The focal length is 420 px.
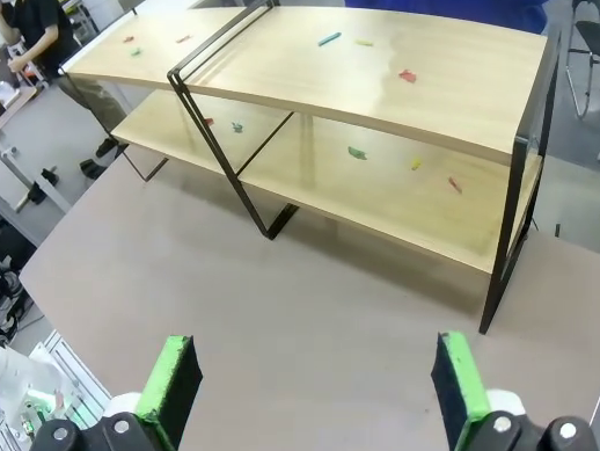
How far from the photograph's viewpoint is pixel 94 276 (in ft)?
2.711

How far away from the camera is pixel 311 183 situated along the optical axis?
56.8 cm

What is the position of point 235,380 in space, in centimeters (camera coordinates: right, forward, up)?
(-9.8, 60.2, -23.6)

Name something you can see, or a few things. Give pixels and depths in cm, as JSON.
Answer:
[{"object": "rack", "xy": [424, 72], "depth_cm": 36.0}]

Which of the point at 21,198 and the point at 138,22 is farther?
the point at 21,198

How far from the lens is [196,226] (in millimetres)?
818

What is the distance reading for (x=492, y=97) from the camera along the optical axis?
1.035ft

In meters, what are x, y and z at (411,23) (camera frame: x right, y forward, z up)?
(0.125, 0.420, 0.226)

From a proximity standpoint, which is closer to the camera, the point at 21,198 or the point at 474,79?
the point at 474,79

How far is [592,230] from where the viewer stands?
1.403m

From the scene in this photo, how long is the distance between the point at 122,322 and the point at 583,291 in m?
0.790

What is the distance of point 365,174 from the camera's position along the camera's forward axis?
54.9 centimetres

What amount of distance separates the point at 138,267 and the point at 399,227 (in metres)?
0.552

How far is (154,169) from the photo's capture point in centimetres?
97.7

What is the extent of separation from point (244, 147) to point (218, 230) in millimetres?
201

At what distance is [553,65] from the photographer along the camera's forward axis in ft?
1.091

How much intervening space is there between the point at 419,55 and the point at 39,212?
3255 millimetres

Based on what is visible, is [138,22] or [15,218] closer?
[138,22]
